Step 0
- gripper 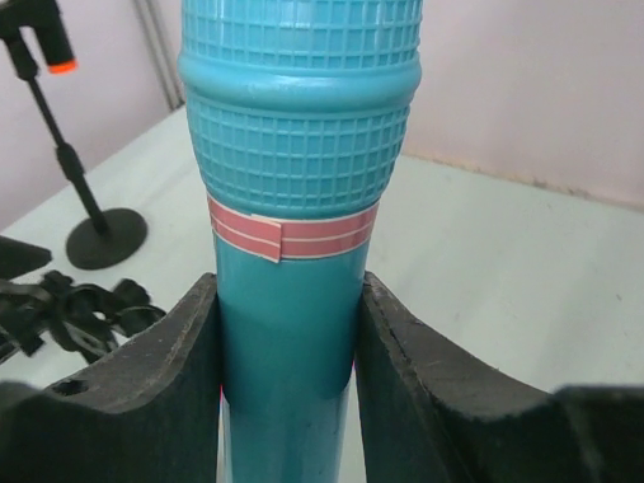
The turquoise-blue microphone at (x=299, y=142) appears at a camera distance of 4 inches.
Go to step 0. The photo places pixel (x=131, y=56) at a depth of 37 inches.
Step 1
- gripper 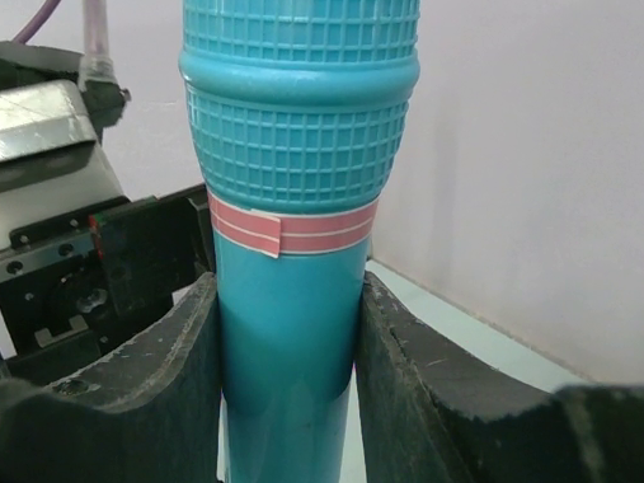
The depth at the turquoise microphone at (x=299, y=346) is 5 inches.
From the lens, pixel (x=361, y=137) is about 4 inches away.
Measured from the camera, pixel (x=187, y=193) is 9 inches away.
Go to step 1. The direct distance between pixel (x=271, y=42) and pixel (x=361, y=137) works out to 1 inch.
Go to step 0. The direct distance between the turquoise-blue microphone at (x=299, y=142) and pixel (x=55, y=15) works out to 23 inches.
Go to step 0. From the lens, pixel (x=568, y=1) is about 22 inches away.
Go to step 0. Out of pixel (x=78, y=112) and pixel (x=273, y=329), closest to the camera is pixel (x=273, y=329).
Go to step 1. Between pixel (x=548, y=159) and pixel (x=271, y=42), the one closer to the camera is pixel (x=271, y=42).
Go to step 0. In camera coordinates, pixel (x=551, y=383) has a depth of 20 inches.
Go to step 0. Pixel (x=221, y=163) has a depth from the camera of 4 inches.
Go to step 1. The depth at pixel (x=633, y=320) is 26 inches.
